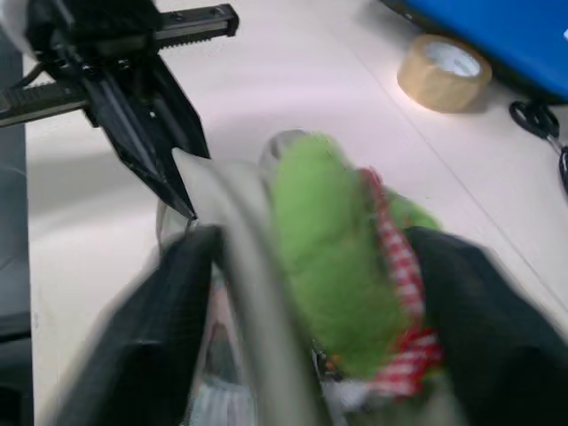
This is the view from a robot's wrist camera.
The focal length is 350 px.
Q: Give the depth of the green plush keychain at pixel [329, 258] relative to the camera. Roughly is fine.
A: Estimated at 8 centimeters.
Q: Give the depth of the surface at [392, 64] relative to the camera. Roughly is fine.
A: Estimated at 48 centimeters.
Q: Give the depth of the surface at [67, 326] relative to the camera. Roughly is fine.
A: Estimated at 22 centimeters.
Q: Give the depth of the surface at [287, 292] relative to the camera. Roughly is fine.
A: Estimated at 9 centimeters.
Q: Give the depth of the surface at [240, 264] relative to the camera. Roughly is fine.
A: Estimated at 9 centimeters.
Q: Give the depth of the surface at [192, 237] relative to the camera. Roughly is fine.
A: Estimated at 9 centimeters.
